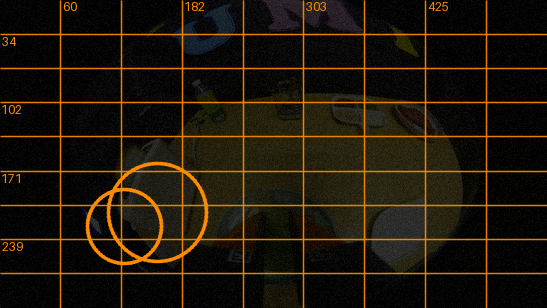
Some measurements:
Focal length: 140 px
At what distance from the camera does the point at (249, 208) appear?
9.0 inches
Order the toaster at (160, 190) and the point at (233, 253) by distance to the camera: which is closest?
The point at (233, 253)
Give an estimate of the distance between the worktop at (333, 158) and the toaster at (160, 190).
14.9 inches
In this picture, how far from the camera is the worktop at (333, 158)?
11.3 inches
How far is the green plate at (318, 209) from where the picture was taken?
8.1 inches
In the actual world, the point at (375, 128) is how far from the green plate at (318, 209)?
12.0 inches
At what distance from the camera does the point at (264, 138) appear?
15.2 inches
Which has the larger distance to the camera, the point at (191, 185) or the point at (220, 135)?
The point at (220, 135)
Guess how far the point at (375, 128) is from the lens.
12.4 inches
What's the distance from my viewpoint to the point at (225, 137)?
17.2 inches
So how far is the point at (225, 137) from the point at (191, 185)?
8.5 inches
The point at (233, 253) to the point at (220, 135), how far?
17.9 inches
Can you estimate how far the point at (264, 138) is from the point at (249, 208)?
9.0 inches
